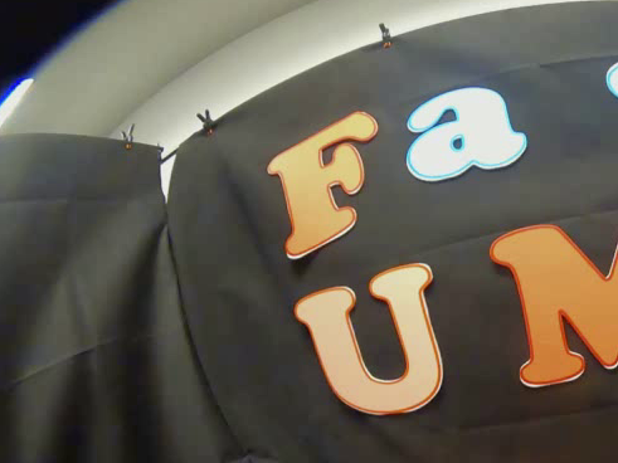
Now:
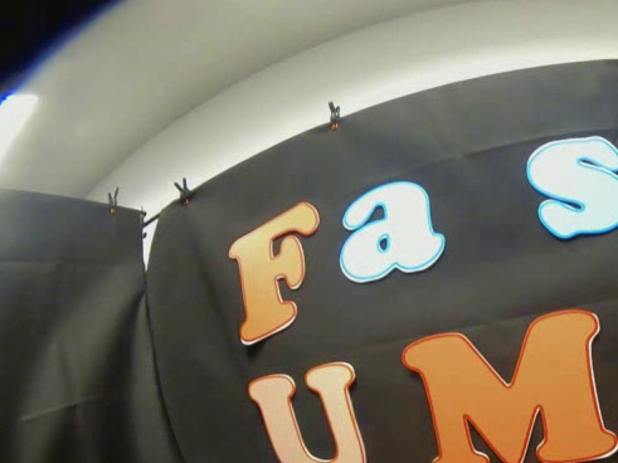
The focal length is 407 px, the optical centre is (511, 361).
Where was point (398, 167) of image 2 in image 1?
[466, 76]
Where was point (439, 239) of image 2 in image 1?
[521, 138]
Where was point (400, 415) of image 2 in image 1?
[484, 318]
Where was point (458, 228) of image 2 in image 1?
[539, 128]
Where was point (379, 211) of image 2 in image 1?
[449, 115]
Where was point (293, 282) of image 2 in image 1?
[351, 187]
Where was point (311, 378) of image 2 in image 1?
[377, 284]
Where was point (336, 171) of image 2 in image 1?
[394, 82]
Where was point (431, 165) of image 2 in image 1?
[503, 74]
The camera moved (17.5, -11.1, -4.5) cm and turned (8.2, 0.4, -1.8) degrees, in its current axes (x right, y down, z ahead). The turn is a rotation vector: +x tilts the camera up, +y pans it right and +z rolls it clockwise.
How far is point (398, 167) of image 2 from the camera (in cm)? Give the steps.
In image 1: (466, 76)
Lens distortion: too large to triangulate
Estimated depth ≈ 80.1 cm
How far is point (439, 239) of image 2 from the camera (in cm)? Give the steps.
In image 1: (521, 138)
Lens distortion: too large to triangulate
Estimated depth ≈ 78.8 cm
